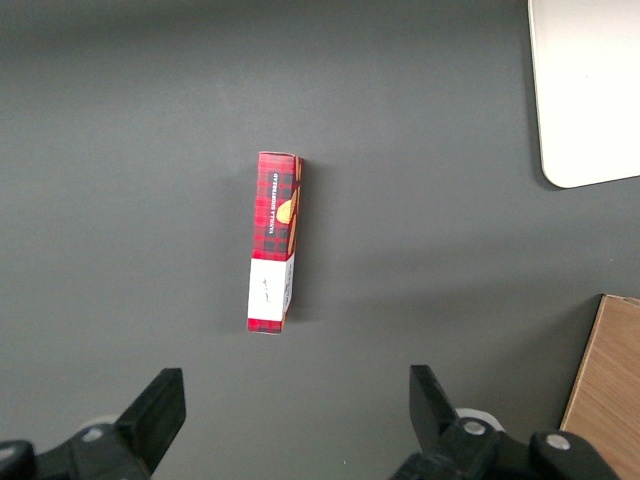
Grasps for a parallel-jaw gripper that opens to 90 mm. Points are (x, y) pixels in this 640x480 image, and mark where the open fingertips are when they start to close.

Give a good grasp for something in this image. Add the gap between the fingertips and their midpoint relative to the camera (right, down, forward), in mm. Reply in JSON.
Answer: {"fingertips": [[249, 240], [300, 245]], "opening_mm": 62, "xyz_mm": [-58, -3, 473]}

